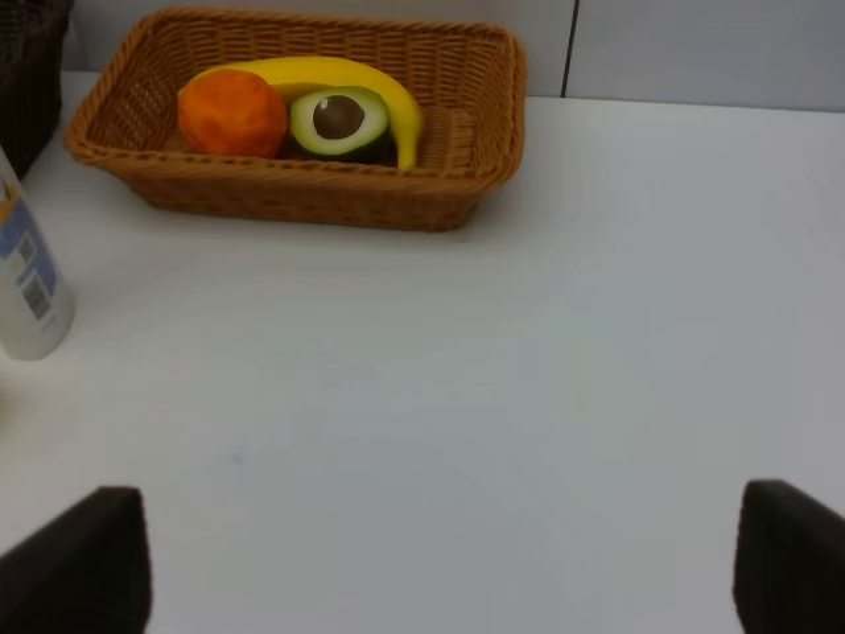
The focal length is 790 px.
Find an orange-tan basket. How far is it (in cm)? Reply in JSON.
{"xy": [318, 204], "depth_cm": 53.6}
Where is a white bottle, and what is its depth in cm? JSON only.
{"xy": [27, 278], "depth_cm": 45.0}
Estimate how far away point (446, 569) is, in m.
0.392
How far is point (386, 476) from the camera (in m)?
0.428
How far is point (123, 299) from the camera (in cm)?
51.8
